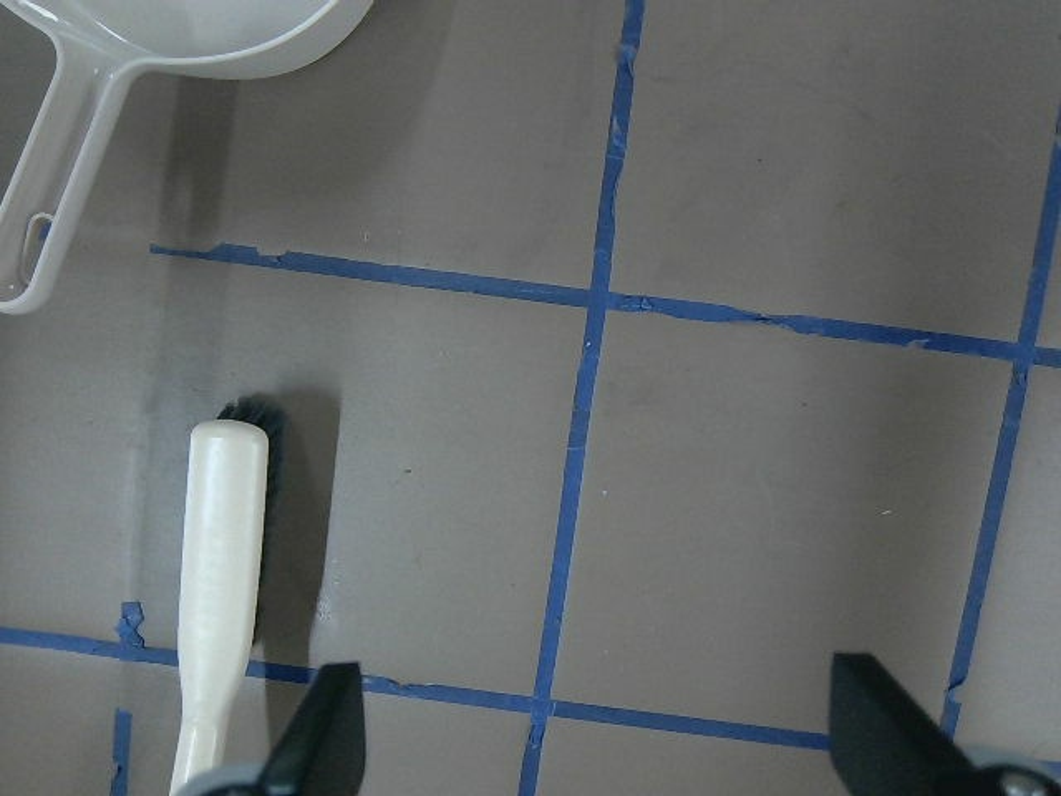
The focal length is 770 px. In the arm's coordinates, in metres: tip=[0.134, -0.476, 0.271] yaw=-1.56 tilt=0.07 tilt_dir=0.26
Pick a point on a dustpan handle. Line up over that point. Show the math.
Dustpan handle: pixel (42, 206)
Going straight down, the gripper lands at: (565, 477)
Error right in the image: about -0.242 m
Error up in the image: about 0.144 m
Image right, in the arm's axes = (cos(yaw), sin(yaw)) = (cos(-1.56), sin(-1.56)) = (0.011, -1.000)
Image up, in the arm's axes = (-sin(yaw), cos(yaw)) = (1.000, 0.011)
Move = error right * image right + error up * image up = -0.242 * (0.011, -1.000) + 0.144 * (1.000, 0.011) = (0.141, 0.244) m
New position = tip + move = (0.134, -0.476) + (0.141, 0.244) = (0.275, -0.232) m
Length of the move = sqrt(0.141^2 + 0.244^2) = 0.282 m
Lined up before moving (within 0.02 m)? 0.282 >= 0.02, so no
